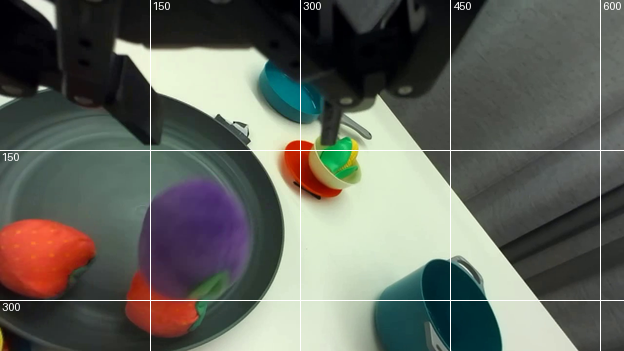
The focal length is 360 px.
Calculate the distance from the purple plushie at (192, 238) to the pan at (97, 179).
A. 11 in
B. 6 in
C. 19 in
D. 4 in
B.
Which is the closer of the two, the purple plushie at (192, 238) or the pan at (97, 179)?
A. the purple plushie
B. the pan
A.
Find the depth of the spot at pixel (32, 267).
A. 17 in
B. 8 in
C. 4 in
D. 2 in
B.
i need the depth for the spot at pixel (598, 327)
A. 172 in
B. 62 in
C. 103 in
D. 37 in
D.
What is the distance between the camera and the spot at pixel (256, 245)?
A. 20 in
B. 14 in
B.
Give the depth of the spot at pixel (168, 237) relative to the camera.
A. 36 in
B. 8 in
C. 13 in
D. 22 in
B.
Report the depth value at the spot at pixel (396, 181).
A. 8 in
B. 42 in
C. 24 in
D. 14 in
C.
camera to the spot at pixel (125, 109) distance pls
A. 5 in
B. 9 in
A.
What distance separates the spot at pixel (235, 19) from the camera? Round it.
3 in.
